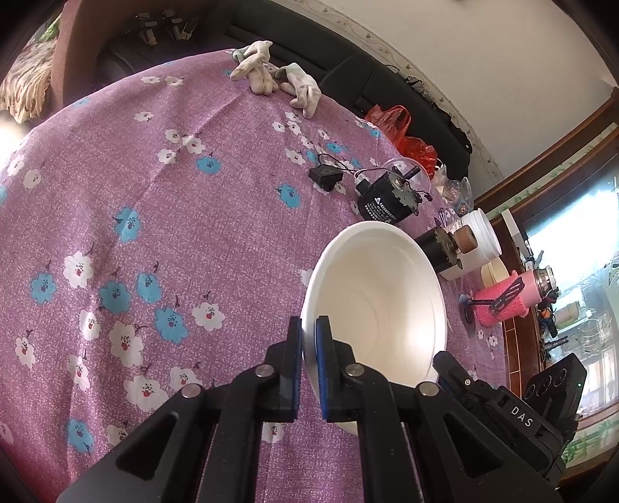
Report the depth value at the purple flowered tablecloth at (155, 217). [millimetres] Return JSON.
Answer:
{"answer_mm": 140}
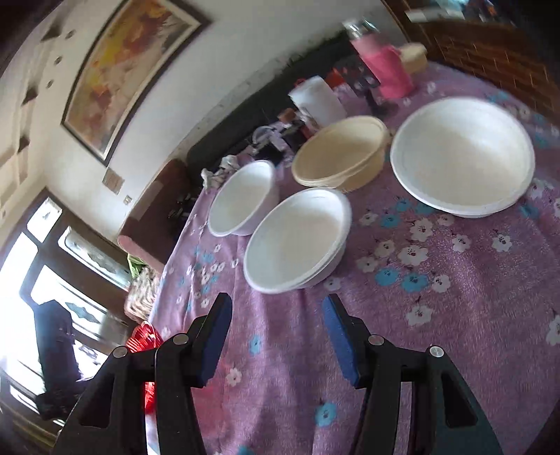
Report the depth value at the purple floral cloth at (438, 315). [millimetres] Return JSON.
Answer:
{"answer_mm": 125}
